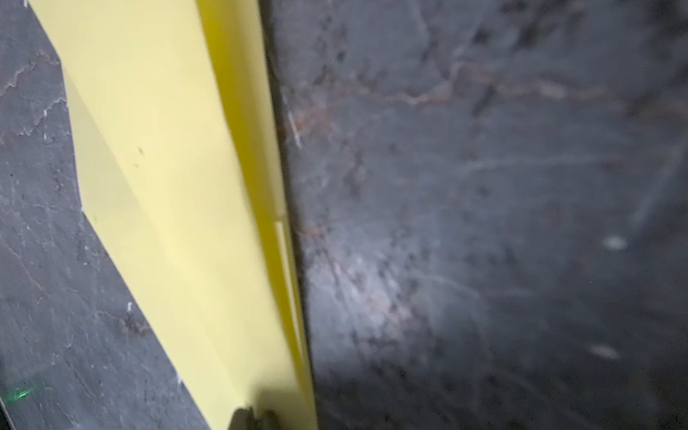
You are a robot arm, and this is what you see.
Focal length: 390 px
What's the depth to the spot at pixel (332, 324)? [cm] 8.0
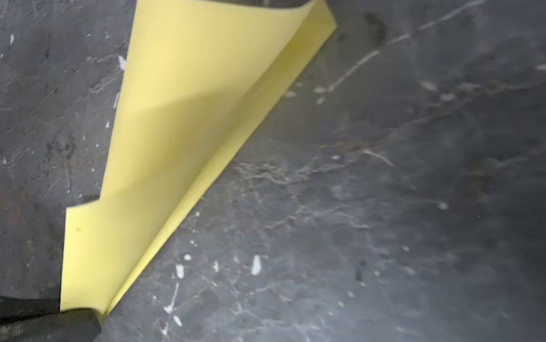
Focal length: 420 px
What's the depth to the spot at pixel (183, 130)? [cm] 17.1
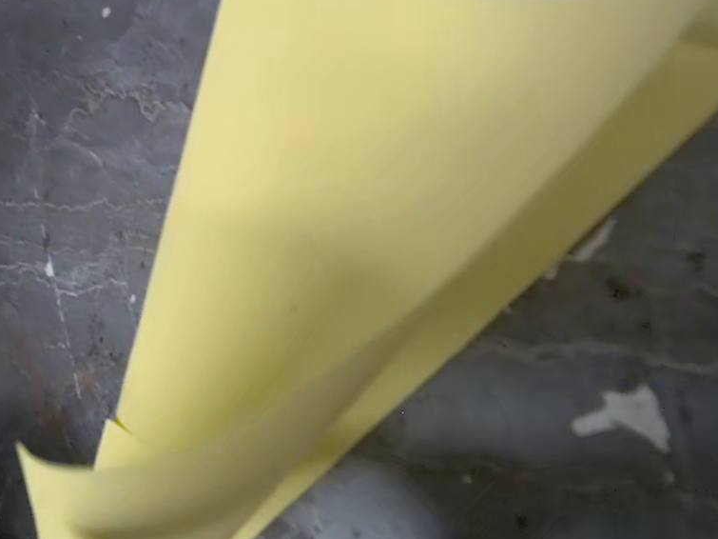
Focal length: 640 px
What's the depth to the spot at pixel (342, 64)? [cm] 12.1
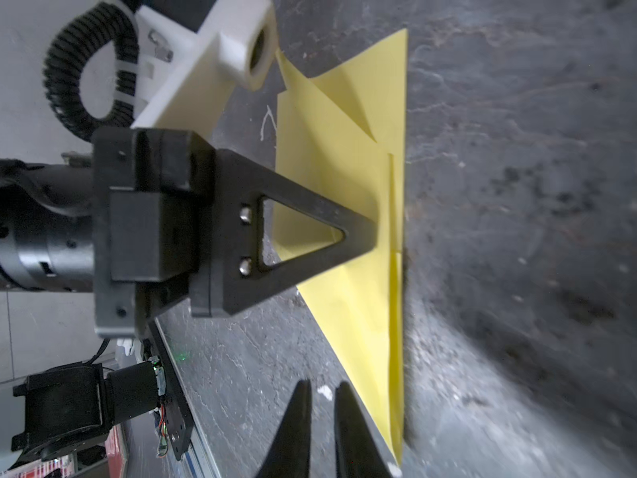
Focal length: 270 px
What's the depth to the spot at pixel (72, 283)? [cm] 11.2
